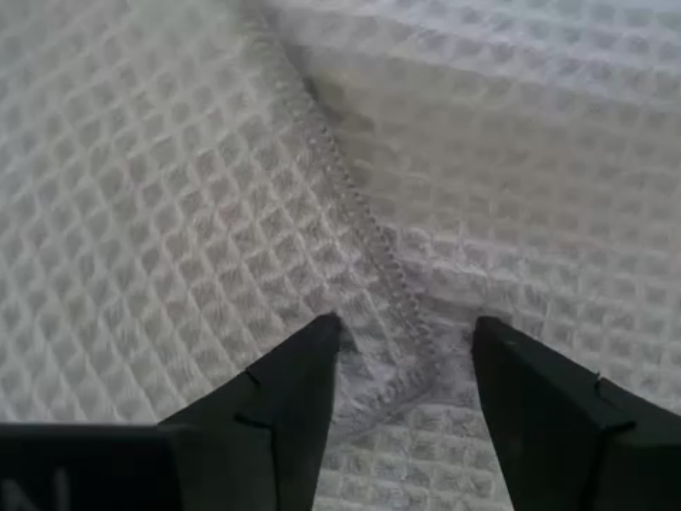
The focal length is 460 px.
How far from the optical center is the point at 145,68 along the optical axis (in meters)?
0.114

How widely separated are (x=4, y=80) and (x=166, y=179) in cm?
4.8

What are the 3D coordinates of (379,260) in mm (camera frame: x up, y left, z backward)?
(-1, -9, -107)

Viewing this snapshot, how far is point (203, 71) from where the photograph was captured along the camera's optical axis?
0.112m

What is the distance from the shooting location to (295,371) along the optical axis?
0.074 meters

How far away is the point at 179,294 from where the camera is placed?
0.112 m

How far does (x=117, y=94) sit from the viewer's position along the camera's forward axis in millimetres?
114

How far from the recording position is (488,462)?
10.7 cm

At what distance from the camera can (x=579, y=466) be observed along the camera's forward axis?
0.202 feet

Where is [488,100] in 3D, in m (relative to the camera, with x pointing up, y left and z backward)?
(0.037, -0.036, -0.108)

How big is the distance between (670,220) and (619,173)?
17 mm

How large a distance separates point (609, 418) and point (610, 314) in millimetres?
54

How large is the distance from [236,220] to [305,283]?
0.073ft

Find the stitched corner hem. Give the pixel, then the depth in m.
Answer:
(403, 372), 0.106 m

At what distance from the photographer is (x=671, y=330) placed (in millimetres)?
104
